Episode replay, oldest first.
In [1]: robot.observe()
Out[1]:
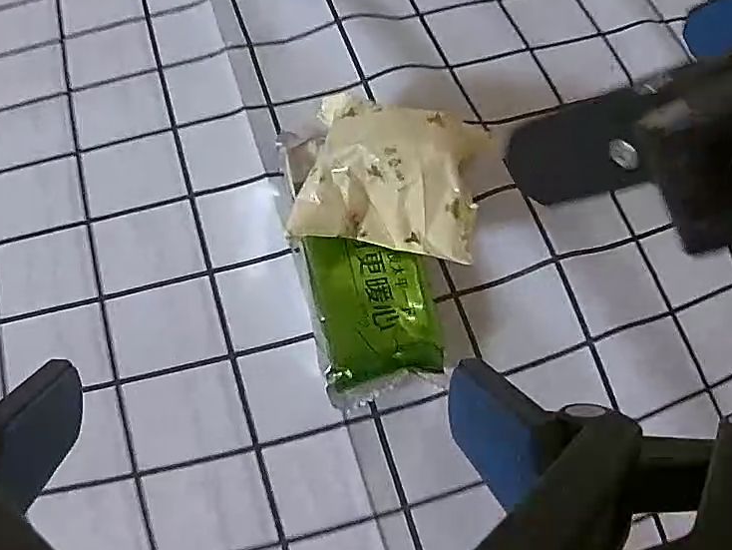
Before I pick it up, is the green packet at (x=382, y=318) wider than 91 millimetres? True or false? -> False
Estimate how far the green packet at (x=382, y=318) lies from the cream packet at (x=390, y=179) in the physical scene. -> Looks like 54 millimetres.
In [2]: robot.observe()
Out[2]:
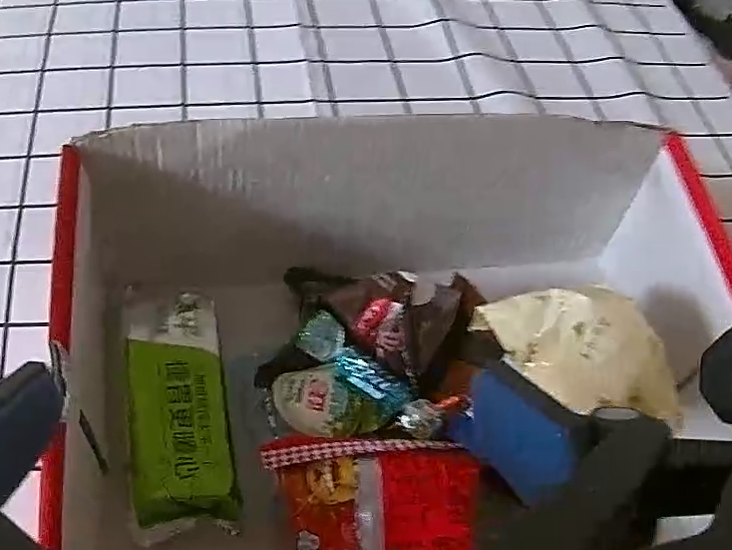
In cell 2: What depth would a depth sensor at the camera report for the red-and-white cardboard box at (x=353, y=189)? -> Around 342 millimetres.
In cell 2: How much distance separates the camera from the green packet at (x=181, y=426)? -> That's 310 millimetres.
